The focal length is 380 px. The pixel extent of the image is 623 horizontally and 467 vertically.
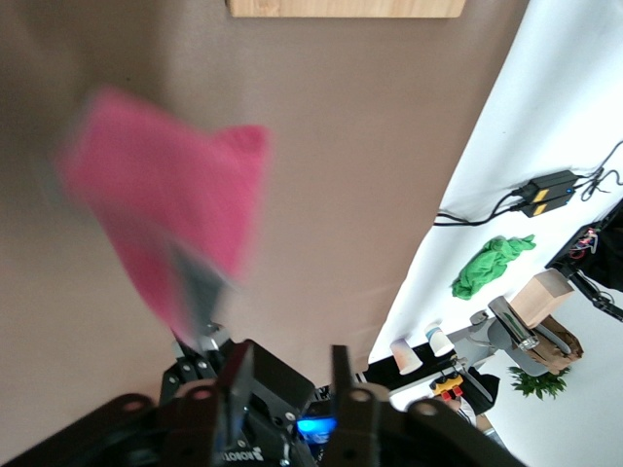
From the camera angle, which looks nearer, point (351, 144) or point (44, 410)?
point (351, 144)

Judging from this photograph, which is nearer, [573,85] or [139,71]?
[139,71]

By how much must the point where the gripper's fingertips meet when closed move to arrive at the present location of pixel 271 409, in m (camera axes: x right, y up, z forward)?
(-0.020, -0.056, 0.096)

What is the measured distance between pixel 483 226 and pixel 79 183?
761mm

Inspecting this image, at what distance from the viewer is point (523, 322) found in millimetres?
1193

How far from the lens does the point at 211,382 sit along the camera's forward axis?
13.0 cm

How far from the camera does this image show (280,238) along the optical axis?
0.561 meters

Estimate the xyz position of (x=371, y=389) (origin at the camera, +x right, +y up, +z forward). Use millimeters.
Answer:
(18, -49, 121)

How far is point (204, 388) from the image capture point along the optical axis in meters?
0.120

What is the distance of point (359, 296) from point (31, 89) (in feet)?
2.106

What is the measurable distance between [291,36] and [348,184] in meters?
0.224

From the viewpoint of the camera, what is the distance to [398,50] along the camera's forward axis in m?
0.400

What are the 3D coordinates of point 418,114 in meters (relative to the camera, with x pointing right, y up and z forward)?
(0.132, 0.157, 0.479)

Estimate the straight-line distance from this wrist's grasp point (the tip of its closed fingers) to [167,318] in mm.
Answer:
129

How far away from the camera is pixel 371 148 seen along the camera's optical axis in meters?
0.494

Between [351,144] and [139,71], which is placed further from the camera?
[351,144]

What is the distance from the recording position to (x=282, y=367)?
0.275 meters

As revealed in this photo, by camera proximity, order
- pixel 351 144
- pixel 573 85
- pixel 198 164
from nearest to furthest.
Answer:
pixel 198 164, pixel 351 144, pixel 573 85

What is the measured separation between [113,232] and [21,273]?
27.6 centimetres

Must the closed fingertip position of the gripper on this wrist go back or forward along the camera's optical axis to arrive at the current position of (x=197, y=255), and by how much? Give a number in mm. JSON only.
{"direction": "forward", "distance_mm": 59}

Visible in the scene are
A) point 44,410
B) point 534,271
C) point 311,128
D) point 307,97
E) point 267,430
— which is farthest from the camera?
point 534,271

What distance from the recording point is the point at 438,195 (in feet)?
2.079

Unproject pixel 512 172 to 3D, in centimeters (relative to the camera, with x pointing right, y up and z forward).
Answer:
(36.3, 11.9, 68.9)

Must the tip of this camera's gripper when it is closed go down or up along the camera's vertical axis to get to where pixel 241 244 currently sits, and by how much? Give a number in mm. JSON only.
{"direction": "up", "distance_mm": 58}

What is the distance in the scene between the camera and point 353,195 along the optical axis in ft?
1.803

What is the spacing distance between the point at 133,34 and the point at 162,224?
180 mm

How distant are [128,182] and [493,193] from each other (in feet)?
2.192
